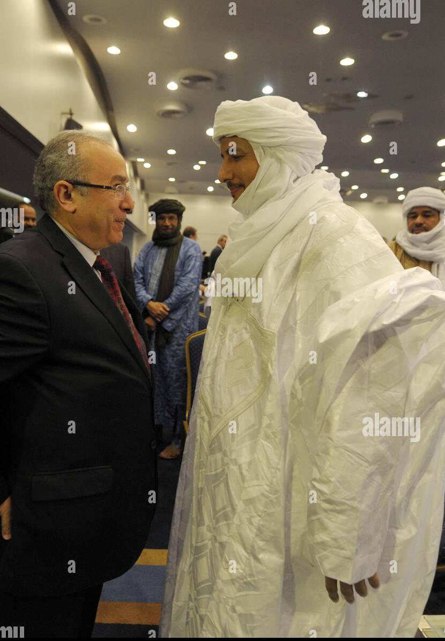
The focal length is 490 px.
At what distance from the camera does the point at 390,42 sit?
18.8 feet

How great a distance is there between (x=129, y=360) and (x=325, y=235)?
541 mm

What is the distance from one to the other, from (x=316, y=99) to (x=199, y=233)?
27.8 feet

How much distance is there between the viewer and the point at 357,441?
95 centimetres

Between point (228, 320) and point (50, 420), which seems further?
point (228, 320)

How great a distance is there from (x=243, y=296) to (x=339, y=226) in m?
0.30

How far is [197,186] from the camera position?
14.7 m

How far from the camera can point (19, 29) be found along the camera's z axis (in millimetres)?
4115

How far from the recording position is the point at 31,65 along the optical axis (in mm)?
4465

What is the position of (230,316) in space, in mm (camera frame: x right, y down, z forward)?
(23, -10, 1304)

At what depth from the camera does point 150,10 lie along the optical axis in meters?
5.23

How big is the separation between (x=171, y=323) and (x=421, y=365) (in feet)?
8.44

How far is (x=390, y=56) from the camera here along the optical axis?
6112 millimetres

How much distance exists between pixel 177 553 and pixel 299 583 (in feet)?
1.36

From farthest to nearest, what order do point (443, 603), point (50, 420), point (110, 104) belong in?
point (110, 104)
point (443, 603)
point (50, 420)

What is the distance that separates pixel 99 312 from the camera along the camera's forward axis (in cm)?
112

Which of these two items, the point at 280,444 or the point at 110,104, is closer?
the point at 280,444

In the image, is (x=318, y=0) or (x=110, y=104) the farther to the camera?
(x=110, y=104)

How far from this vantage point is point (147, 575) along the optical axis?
7.17ft

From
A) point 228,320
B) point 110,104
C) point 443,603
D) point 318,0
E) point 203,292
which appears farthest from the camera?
point 110,104

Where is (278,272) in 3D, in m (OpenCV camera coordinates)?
(0.14, -0.12, 1.18)

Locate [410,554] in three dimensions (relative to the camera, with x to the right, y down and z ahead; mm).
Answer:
(430, 532, 1108)

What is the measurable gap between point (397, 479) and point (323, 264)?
20.4 inches
